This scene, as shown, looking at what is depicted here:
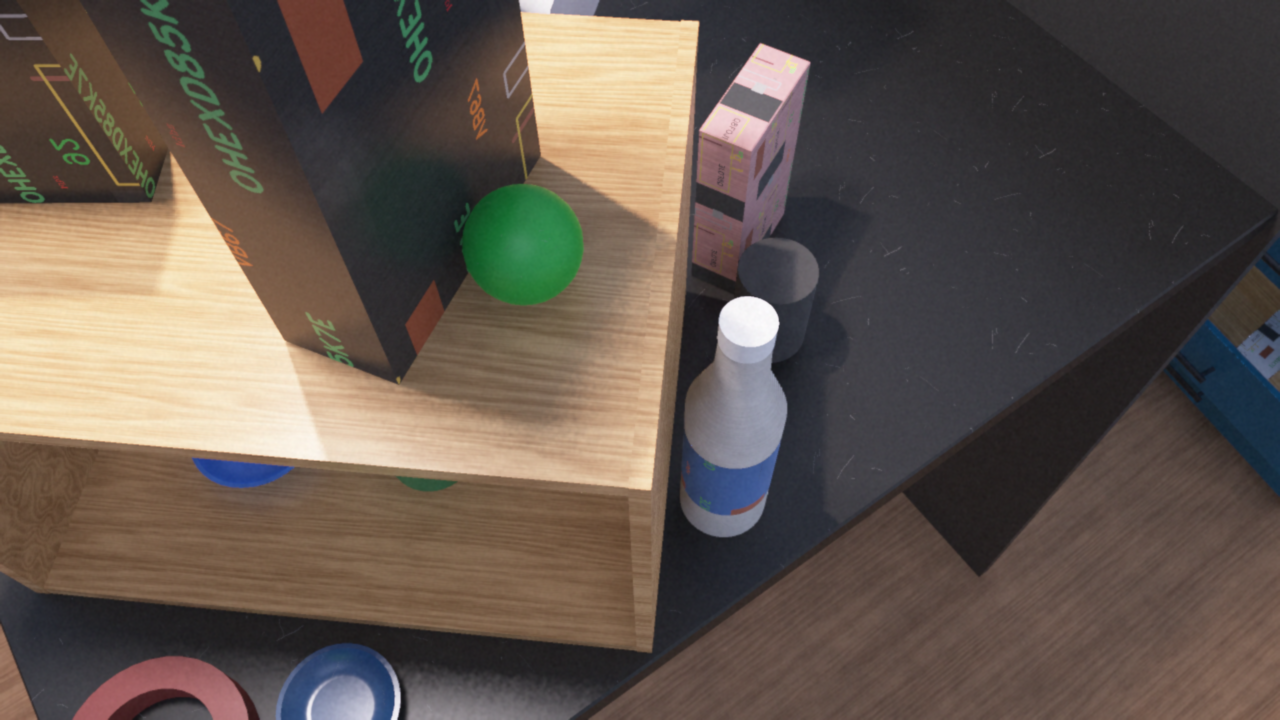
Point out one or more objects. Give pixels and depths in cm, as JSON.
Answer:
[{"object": "cylinder", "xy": [781, 287], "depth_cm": 71.1}, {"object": "ball", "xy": [522, 244], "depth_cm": 43.7}]

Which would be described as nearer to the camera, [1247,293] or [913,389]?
[913,389]

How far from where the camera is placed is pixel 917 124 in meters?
0.894

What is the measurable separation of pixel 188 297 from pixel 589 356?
0.194 m

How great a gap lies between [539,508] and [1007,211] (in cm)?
45.8

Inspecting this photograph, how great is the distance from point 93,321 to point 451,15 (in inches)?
9.22

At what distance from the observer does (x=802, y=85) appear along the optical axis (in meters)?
0.710

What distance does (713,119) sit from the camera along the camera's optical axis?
2.215ft

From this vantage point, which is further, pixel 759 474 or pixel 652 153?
pixel 759 474

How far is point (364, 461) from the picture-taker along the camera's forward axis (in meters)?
0.441

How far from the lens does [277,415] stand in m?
0.453

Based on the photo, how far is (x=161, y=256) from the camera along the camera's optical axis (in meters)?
0.498

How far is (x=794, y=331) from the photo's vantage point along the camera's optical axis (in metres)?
0.743

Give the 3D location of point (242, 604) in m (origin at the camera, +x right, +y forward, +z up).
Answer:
(-0.263, 0.676, -0.162)

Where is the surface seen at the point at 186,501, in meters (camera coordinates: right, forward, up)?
(-0.317, 0.713, -0.099)

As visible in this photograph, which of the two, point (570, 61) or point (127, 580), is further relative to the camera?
point (127, 580)

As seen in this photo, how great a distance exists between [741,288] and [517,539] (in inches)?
9.17

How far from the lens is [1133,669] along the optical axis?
1564 mm
